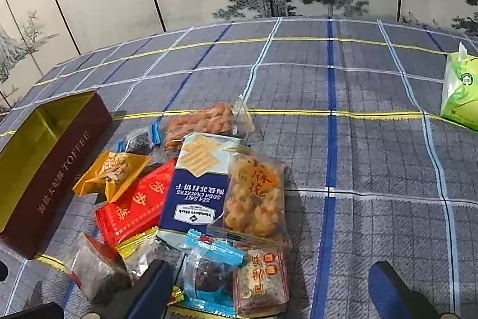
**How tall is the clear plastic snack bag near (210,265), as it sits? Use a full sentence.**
The clear plastic snack bag near (210,265) stands 2.9 cm high.

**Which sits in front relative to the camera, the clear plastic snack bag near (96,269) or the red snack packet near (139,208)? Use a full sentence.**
Of the clear plastic snack bag near (96,269) and the red snack packet near (139,208), the lower depth value goes to the clear plastic snack bag.

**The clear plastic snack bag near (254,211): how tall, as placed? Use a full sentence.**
The clear plastic snack bag near (254,211) rises 3.8 cm from the work surface.

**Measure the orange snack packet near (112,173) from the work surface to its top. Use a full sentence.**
As it sits, the orange snack packet near (112,173) is 3.2 cm tall.

